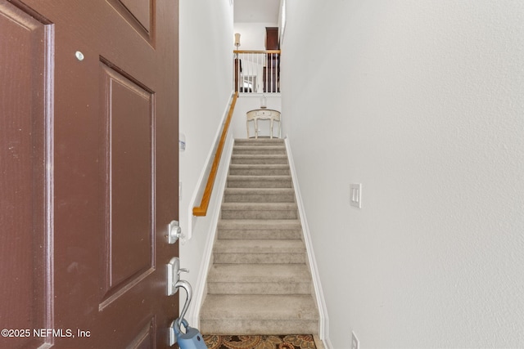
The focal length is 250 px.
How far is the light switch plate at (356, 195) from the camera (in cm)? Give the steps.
Endpoints: (355, 183), (355, 207)
Real size ≈ 11.7 cm
Size in the image = 207 - 183 = 24 px
Distance = focal length * real size / size in the image = 250 * 11.7 / 24 = 121.9 cm
